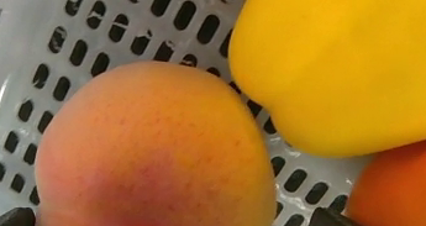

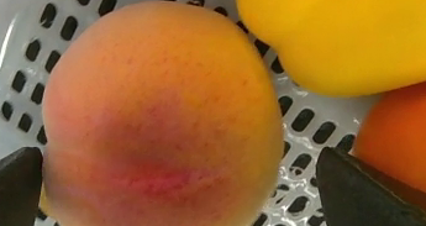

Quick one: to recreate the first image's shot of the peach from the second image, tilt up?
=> yes
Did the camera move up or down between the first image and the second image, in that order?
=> down
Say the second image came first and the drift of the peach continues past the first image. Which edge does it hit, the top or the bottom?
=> the bottom
